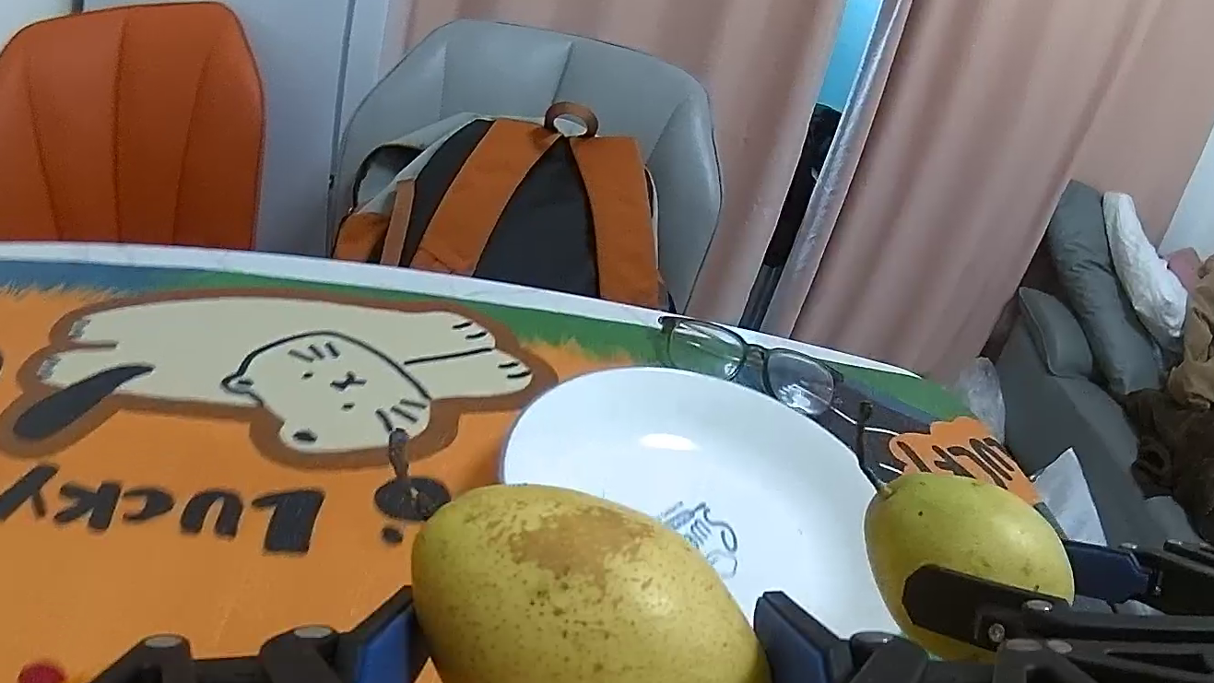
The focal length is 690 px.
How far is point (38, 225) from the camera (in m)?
0.695
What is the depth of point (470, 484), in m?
0.338
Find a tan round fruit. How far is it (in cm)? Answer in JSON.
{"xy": [590, 644], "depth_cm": 11.0}
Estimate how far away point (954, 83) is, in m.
1.365
